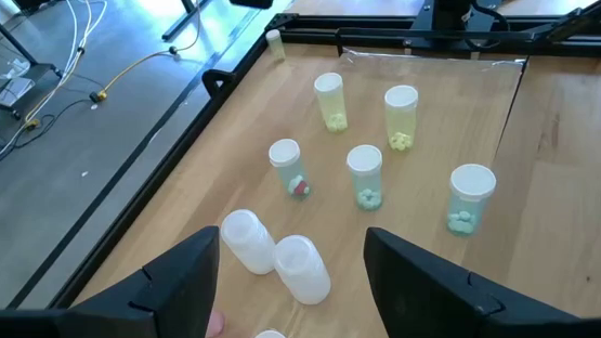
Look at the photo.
**Question:** If you use the wooden board near [221, 180] as a reference, is the white cap near [474, 182] on the left or the right in the photo?
[A] right [B] left
**Answer:** A

**Question:** Which direction, right or left, gets the white bottle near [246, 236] over to the white cap near [474, 182]?
[A] left [B] right
**Answer:** B

**Question:** To place the white cap near [474, 182] at the white bottle, would a person move it down or up in the picture?
[A] up [B] down
**Answer:** B

**Question:** depth check: moving the white bottle to the wooden board near [221, 180], does it go closer to the camera or farther from it?
[A] farther [B] closer
**Answer:** A

